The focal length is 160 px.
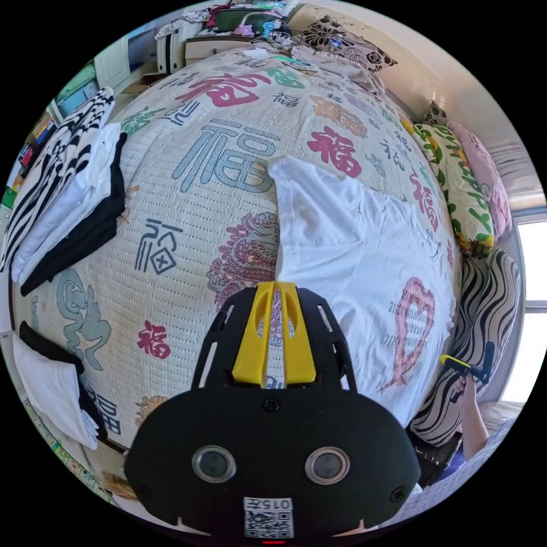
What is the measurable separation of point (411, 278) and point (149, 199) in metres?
0.530

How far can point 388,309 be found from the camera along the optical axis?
0.910 ft

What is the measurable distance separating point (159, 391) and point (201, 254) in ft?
0.697

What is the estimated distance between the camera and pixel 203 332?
0.185 m

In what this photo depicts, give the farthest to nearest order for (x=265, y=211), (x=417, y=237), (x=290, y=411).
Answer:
(x=417, y=237) → (x=265, y=211) → (x=290, y=411)

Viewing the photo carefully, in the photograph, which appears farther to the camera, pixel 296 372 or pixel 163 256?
pixel 163 256

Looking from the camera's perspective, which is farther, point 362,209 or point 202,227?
point 362,209

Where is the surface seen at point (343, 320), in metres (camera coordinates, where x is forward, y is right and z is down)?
(0.248, 0.110, 0.067)

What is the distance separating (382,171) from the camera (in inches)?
11.95

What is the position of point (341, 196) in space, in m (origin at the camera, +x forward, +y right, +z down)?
(0.255, 0.117, -0.150)

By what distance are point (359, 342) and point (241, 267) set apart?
0.242m

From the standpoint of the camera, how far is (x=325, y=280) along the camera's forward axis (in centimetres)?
23.7

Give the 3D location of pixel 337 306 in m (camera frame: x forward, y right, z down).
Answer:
(0.243, 0.096, 0.042)

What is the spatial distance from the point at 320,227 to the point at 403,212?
0.902 feet

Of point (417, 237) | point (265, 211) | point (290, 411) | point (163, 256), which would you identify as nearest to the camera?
point (290, 411)

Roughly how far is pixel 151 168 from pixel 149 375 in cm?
30.4

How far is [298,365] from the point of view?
0.065 metres

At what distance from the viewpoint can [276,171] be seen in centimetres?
22.2

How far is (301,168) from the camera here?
0.235 m

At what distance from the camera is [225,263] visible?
0.641ft

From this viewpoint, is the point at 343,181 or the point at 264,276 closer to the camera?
the point at 264,276

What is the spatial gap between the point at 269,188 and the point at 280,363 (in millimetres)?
259

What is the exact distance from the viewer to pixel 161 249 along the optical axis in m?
0.169
